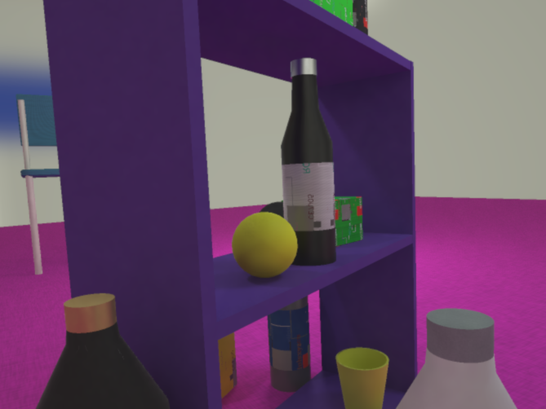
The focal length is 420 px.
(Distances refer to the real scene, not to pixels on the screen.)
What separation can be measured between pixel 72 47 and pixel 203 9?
0.384ft

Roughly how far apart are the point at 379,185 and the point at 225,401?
45.3 cm

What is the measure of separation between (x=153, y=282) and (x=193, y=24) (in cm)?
18.7

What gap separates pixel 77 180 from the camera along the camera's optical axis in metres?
0.36

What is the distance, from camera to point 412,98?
65.4cm

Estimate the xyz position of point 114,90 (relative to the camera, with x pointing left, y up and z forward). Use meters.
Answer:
(0.121, 0.088, 0.322)

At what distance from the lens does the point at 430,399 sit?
19.5 centimetres

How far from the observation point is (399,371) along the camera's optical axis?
0.69 meters

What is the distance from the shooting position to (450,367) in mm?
193

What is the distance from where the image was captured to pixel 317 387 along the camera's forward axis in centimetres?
72.0

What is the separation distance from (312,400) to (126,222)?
1.641 ft

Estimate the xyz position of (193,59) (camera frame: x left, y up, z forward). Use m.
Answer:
(0.053, 0.097, 0.281)

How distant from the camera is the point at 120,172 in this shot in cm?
32.7

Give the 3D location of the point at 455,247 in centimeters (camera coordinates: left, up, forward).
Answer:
(-88.0, -20.7, 201.7)

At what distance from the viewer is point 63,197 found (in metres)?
0.38

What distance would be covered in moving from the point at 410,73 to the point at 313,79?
246 millimetres

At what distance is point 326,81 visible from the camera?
0.70 m
